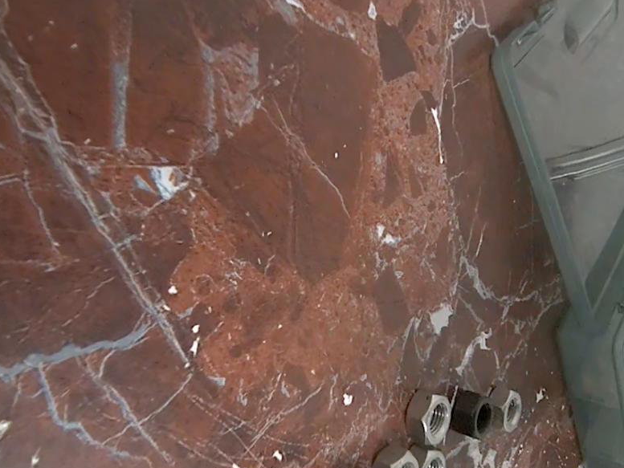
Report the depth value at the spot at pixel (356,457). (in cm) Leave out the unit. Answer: 25.3
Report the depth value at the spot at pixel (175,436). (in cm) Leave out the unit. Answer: 18.4
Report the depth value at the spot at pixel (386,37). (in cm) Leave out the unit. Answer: 25.0
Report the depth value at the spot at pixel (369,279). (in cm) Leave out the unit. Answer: 25.2
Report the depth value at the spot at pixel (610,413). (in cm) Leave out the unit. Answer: 41.1
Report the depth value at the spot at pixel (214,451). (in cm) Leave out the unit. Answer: 19.6
